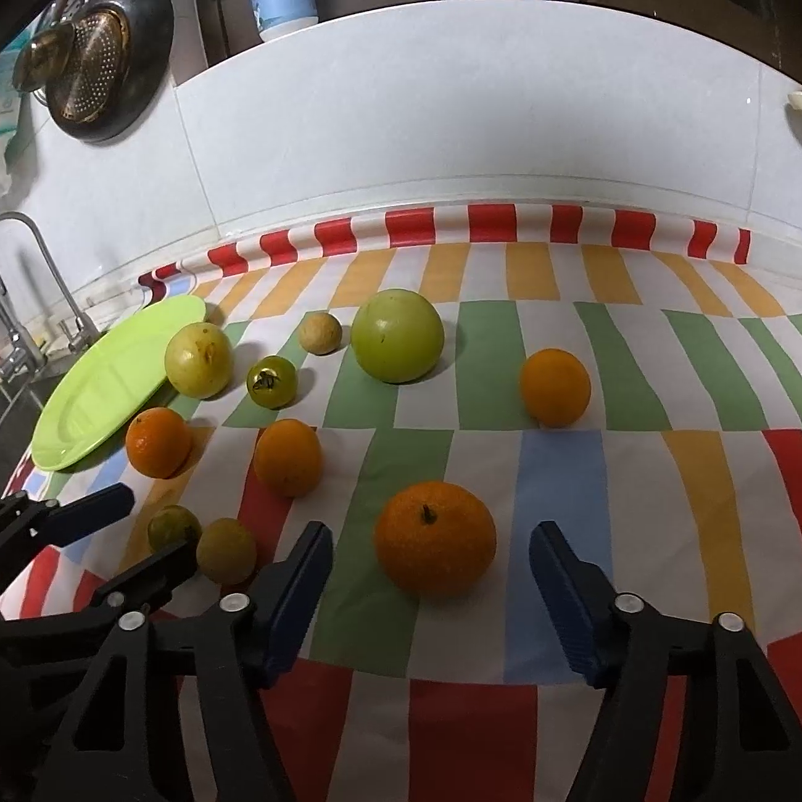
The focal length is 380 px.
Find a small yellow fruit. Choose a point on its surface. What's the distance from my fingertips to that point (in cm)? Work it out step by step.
Where the fingertips would meet: pixel (434, 529), depth ≈ 12.9 cm
Small yellow fruit: pixel (321, 332), depth ≈ 22.1 cm
Ahead = object depth − fingertip depth = 22.1 − 12.9 = 9.2 cm
Right of the fingertips ≈ -6.8 cm
Down from the fingertips ≈ -9.3 cm
Distance = √(ahead² + right² + down²) = √(9.2² + (-6.8)² + (-9.3)²) = 14.7 cm
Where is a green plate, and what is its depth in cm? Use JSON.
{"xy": [122, 371], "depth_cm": 26.8}
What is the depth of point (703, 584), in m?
0.111
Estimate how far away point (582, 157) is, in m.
0.265
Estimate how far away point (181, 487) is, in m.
0.175
